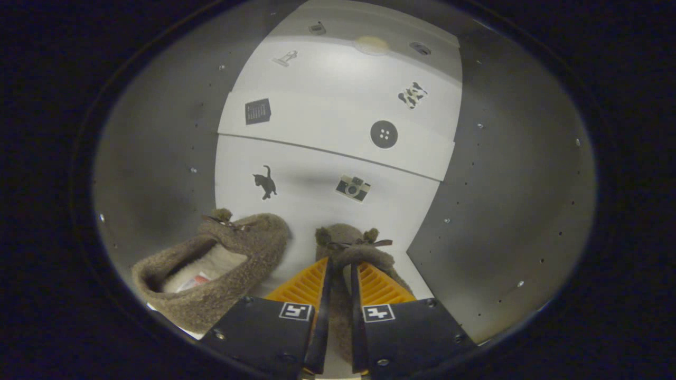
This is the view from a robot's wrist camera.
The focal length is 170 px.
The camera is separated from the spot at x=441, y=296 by 0.164 meters.
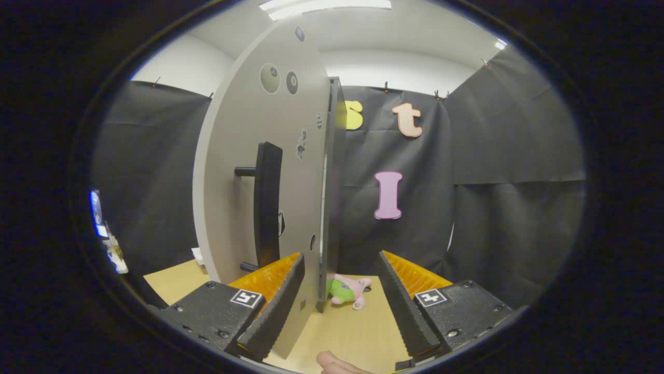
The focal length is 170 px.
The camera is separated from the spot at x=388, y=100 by 0.943 meters.
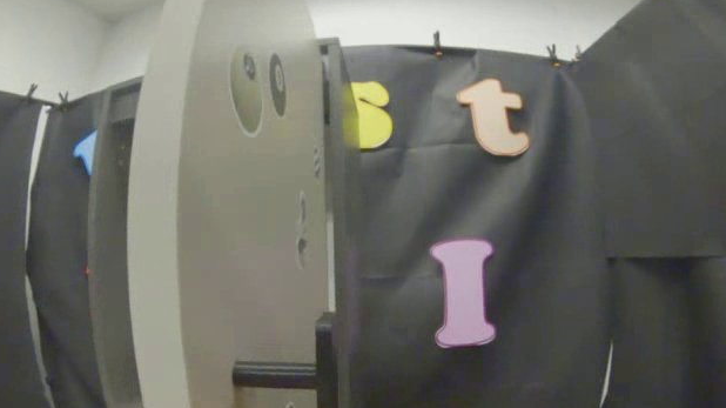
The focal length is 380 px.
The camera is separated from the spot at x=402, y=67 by 1.127 meters.
